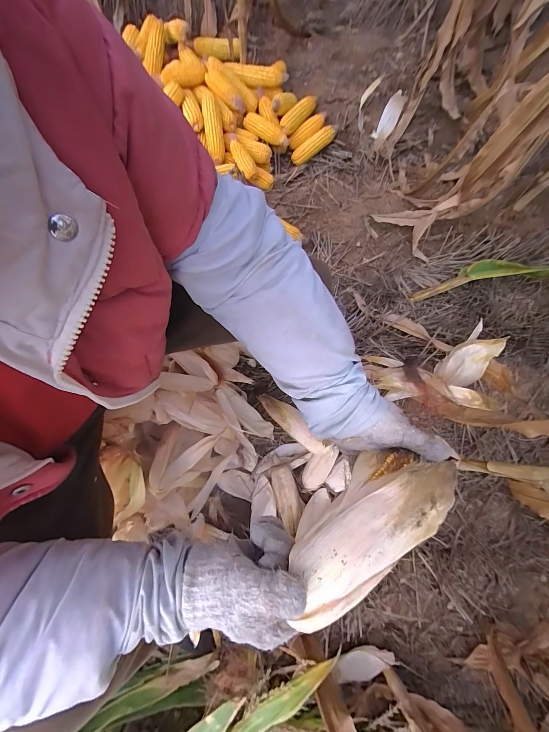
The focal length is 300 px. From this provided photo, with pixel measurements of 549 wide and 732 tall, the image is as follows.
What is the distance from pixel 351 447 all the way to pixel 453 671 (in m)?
0.778

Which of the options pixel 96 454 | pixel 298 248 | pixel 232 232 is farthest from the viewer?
pixel 96 454

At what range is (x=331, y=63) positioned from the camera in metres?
1.105

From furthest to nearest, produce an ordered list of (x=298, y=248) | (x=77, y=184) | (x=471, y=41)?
(x=471, y=41) > (x=298, y=248) > (x=77, y=184)

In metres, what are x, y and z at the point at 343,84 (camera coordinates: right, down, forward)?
(0.247, -1.018, 1.031)

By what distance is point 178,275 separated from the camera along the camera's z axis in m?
0.279

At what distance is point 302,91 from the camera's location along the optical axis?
103.8 cm

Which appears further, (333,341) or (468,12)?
(468,12)

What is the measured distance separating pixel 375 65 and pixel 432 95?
0.798ft

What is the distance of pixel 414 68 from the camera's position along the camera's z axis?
105.4 centimetres

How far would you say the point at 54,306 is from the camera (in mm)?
144

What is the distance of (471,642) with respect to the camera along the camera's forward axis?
0.751m

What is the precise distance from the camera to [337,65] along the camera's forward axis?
1.112 metres

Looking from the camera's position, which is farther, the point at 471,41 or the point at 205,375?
the point at 471,41

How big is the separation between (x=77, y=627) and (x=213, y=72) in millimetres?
1295

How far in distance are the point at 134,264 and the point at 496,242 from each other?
3.484 feet

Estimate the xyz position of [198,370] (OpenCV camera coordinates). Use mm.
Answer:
(-174, 8, 673)

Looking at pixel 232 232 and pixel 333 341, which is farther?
pixel 333 341

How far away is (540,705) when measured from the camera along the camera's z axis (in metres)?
0.725

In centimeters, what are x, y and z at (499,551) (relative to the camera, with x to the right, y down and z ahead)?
(52.1, 42.7, 74.9)

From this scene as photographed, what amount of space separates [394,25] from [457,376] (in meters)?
1.512

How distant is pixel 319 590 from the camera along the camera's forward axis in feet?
0.813

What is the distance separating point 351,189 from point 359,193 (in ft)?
0.116
